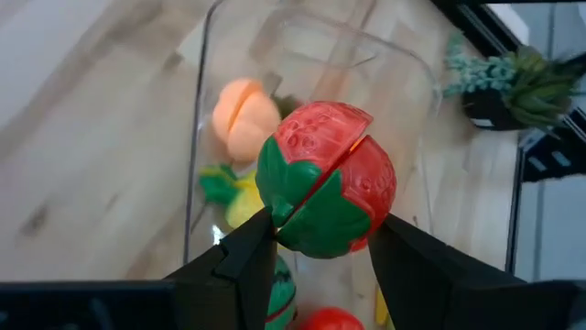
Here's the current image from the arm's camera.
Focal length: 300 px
The red strawberry near 327,191 is approximately 4.1 centimeters in width.
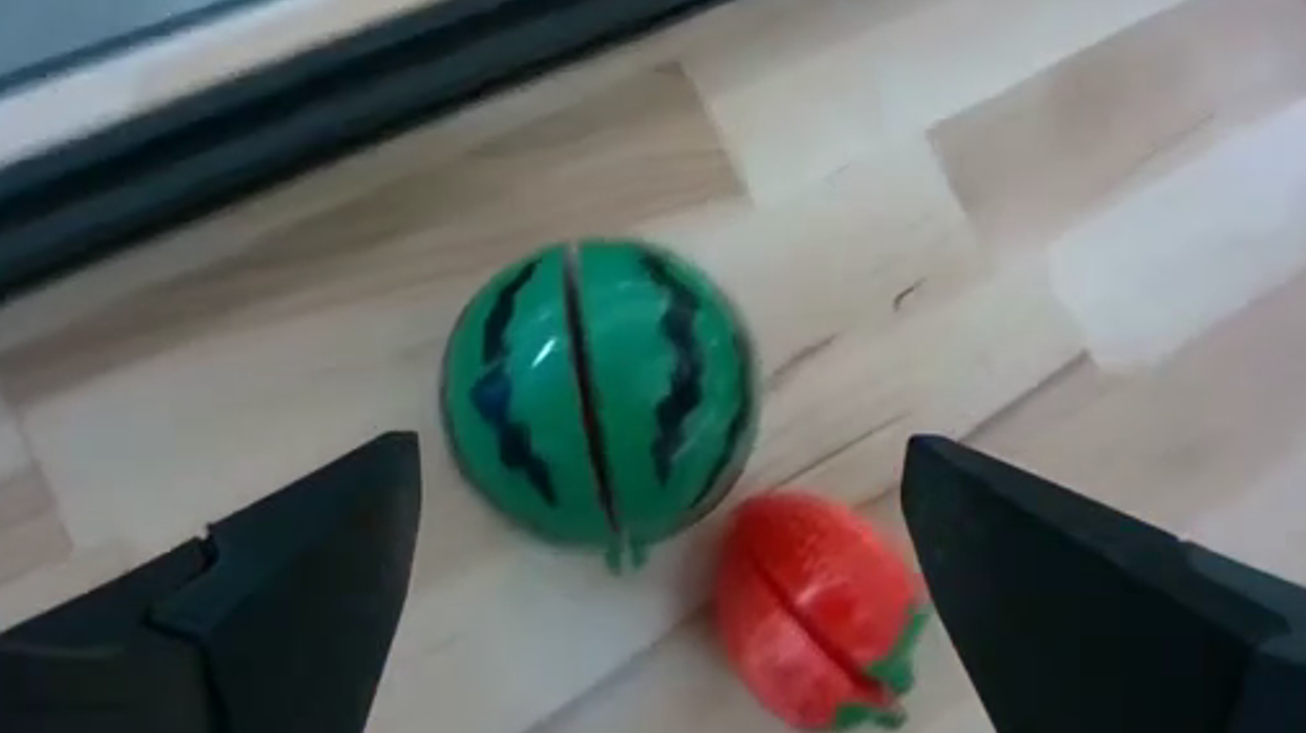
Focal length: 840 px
The striped dark-green melon near 602,391 is approximately 5.9 centimeters in width.
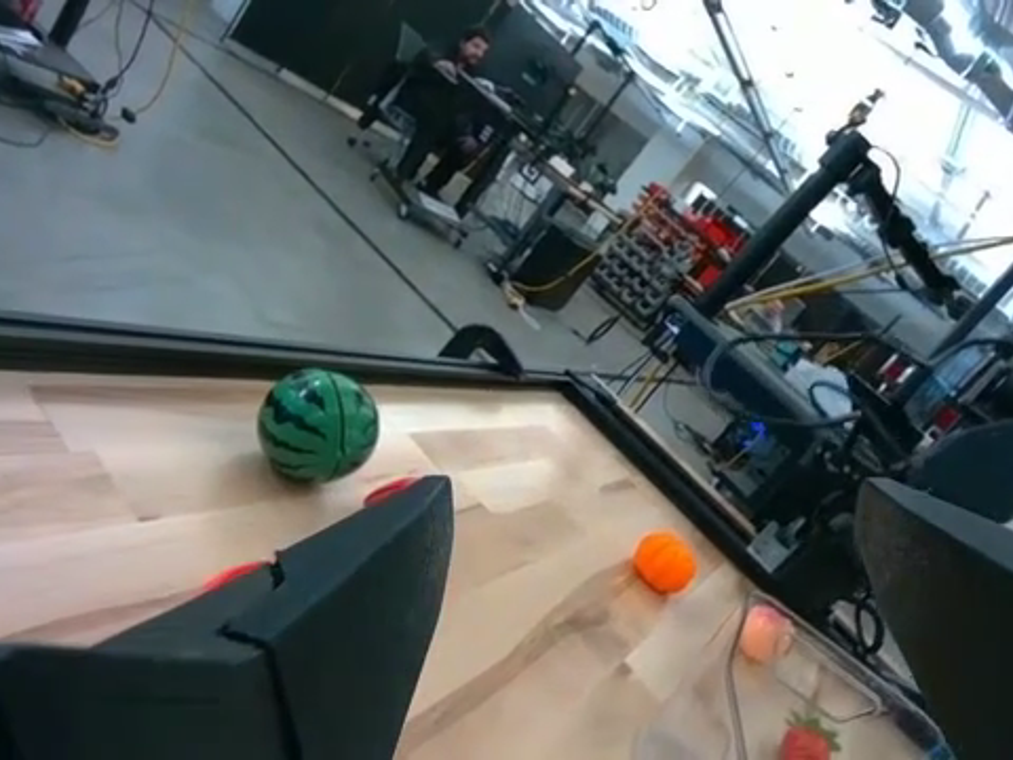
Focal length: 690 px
The striped melon near 319,425 is approximately 6.0 centimeters in width.
